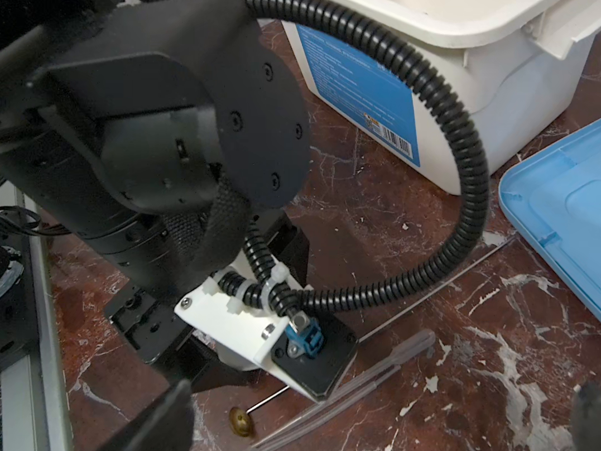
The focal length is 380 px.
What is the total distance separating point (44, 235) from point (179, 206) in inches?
15.21

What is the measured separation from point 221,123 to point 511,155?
307mm

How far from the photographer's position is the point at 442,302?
287 millimetres

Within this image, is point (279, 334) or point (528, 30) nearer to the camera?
point (279, 334)

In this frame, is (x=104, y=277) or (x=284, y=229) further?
(x=104, y=277)

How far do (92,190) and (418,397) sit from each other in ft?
0.73

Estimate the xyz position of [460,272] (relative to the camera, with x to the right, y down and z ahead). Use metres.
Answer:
(0.129, 0.036, 0.290)

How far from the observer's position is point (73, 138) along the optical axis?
0.14 metres

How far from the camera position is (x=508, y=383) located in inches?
9.53

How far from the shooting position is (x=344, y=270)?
33.1cm

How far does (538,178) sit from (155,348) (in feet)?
1.05

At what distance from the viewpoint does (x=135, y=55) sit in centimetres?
11.4

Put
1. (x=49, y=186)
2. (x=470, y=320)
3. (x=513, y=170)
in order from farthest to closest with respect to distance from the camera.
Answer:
1. (x=513, y=170)
2. (x=470, y=320)
3. (x=49, y=186)

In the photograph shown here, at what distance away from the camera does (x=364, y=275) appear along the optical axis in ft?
1.06

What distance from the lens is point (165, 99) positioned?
12.5cm

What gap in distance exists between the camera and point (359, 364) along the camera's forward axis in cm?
28.4

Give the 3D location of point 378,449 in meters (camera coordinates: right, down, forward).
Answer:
(0.052, 0.133, 0.250)

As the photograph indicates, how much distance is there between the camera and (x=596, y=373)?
225 mm

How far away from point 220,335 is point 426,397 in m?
0.15

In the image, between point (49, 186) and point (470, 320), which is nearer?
point (49, 186)

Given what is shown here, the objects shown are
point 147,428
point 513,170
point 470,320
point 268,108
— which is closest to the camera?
point 147,428

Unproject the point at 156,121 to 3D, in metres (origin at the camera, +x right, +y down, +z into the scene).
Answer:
(-0.045, -0.033, 0.133)

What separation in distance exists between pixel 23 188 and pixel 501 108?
289mm
